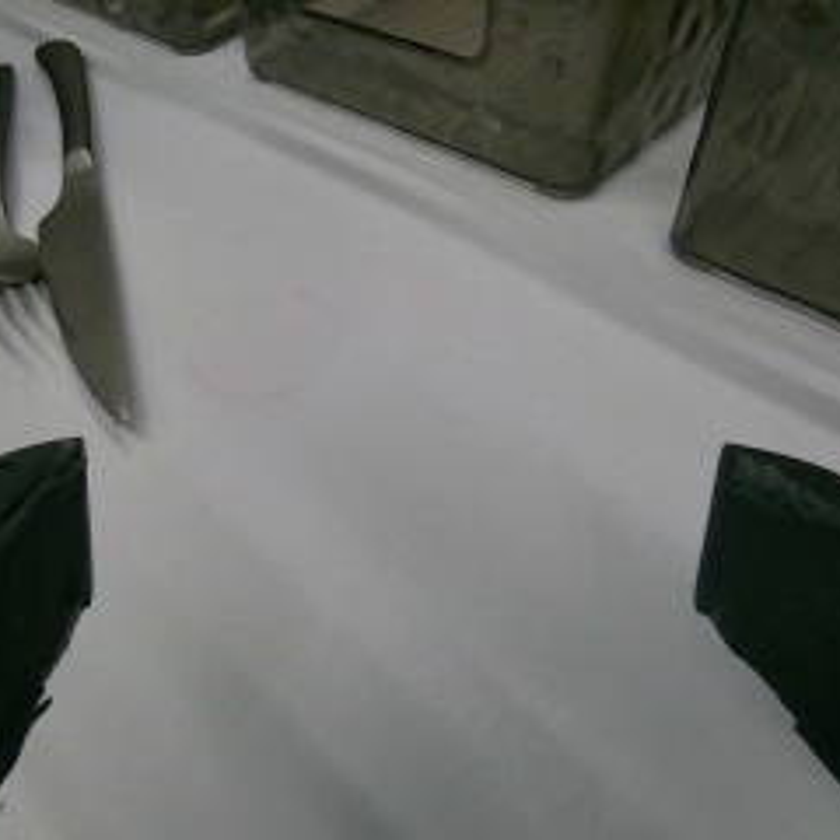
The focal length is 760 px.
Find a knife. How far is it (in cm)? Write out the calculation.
Location: (75, 225)
Edges: (39, 241), (105, 231)
Size in the image = sqrt((105 - 39)**2 + (241 - 231)**2) = 67 px
Actual size ~ 2.1 cm
Depth = focal length * actual size / size in the image = 760 * 2.1 / 67 = 23.8 cm
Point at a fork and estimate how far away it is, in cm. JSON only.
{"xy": [1, 267], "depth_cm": 22.2}
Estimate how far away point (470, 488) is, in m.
0.159
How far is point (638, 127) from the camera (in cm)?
22.1
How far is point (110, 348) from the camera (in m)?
0.193
